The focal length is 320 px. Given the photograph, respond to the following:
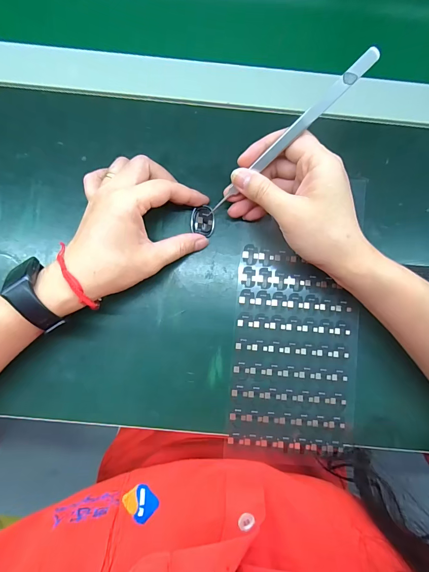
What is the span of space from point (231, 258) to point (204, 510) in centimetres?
19.9

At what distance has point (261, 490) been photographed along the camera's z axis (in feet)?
0.805

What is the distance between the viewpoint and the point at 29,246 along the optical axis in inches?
11.64

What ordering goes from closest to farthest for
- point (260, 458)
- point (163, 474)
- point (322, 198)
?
1. point (322, 198)
2. point (163, 474)
3. point (260, 458)

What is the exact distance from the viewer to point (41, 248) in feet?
0.970

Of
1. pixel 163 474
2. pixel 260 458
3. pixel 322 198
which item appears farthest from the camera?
pixel 260 458

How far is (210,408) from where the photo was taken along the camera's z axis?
0.939ft

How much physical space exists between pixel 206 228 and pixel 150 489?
0.214 metres

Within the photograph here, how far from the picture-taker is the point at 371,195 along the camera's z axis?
304mm

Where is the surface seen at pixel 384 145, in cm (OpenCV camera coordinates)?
(16.2, -13.5, 30.8)

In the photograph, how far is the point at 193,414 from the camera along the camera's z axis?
28.7cm

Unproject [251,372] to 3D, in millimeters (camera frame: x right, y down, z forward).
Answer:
(33, 78, 289)

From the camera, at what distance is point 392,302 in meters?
0.248

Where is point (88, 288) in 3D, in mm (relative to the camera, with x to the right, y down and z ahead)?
(-93, 2, 240)

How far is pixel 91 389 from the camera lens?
0.290m

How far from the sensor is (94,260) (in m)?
0.237

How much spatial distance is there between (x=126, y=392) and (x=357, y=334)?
216 millimetres

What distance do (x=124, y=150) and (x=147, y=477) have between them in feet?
0.923

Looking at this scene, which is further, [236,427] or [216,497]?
[236,427]

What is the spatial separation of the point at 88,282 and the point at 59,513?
0.159 metres

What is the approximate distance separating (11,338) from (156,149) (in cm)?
20.3

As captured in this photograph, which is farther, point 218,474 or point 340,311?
point 340,311
